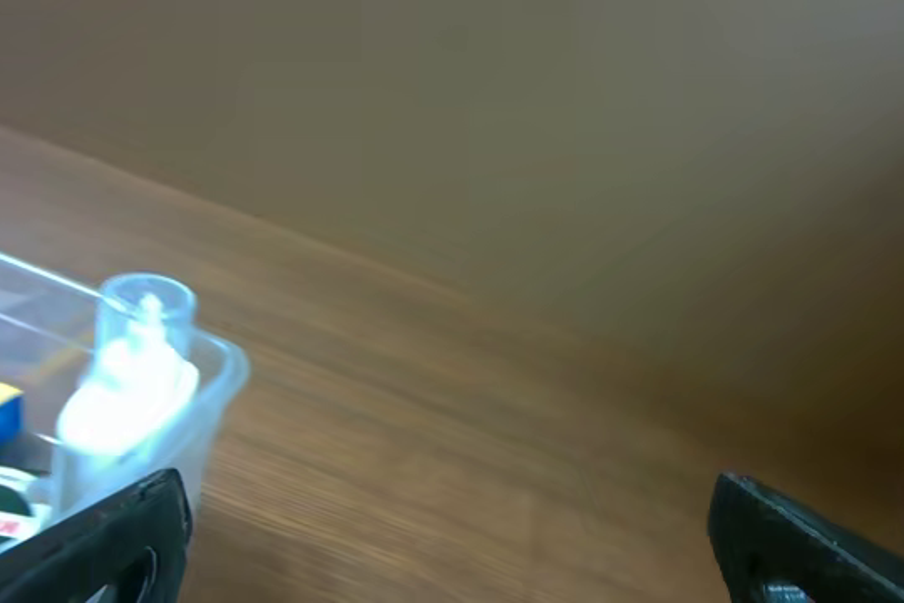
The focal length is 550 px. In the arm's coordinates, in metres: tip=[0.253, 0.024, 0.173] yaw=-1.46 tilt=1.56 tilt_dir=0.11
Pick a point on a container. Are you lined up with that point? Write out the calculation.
Container: pixel (12, 310)
Going straight down, the gripper lands: below the picture
Gap right in the picture ≈ -0.206 m
Gap up in the picture ≈ 0.178 m
Picture right, in the arm's axes = (cos(yaw), sin(yaw)) = (cos(-1.46), sin(-1.46)) = (0.111, -0.994)
Picture up, in the arm's axes = (-sin(yaw), cos(yaw)) = (0.994, 0.111)
Move = gap right × picture right + gap up × picture up = -0.206 × (0.111, -0.994) + 0.178 × (0.994, 0.111) = (0.154, 0.225) m
Goal = tip + move = (0.253, 0.024) + (0.154, 0.225) = (0.407, 0.249) m
Length of the move = √(0.154² + 0.225²) = 0.273 m
Lined up (within 0.02 m)? 0.273 ≥ 0.02, so no
